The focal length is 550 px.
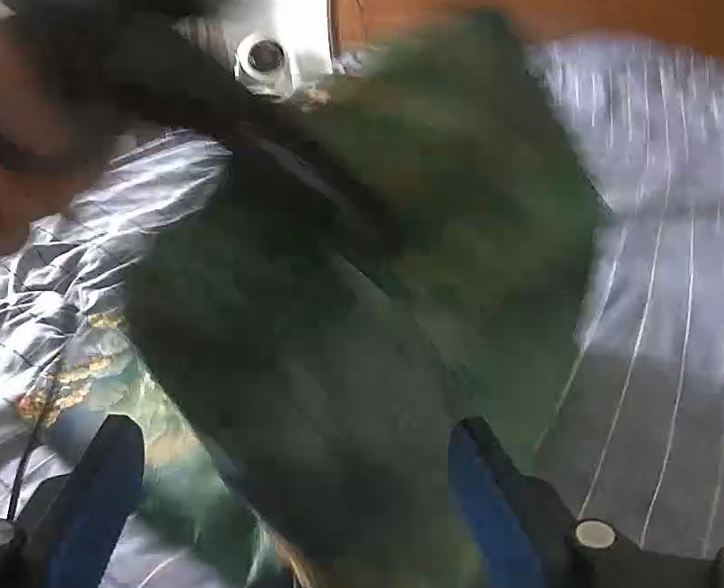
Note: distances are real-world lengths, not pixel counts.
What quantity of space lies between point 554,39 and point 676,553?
173.7 cm

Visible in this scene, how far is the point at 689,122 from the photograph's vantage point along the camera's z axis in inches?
45.40

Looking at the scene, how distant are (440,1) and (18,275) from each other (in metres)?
1.704

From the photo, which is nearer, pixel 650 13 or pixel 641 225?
pixel 641 225

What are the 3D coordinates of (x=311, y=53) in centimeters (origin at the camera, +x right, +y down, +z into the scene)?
(-20.2, -105.8, 227.2)

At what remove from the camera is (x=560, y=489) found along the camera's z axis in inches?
13.72

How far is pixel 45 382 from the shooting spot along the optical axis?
0.456 meters

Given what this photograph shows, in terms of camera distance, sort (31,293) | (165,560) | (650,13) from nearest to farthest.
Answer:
(165,560) → (31,293) → (650,13)

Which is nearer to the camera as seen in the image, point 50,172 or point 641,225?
point 50,172

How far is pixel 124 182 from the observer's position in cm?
96.4

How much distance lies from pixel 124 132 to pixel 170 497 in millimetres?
263

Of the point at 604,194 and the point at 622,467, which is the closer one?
the point at 622,467

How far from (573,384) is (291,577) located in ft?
0.927

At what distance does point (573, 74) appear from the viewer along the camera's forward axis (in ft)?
4.464

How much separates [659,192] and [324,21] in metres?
1.766

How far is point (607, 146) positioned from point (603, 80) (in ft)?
1.042

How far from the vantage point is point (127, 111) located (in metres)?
0.161

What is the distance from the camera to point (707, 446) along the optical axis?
364mm

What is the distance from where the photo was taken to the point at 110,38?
14.5cm

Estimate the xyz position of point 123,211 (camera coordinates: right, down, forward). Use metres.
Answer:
(-0.387, -0.134, 0.835)

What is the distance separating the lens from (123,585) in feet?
0.921

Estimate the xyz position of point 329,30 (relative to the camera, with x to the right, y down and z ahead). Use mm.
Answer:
(-108, -1055, 2050)

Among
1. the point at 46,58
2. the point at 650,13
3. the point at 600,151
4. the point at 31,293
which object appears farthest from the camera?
the point at 650,13
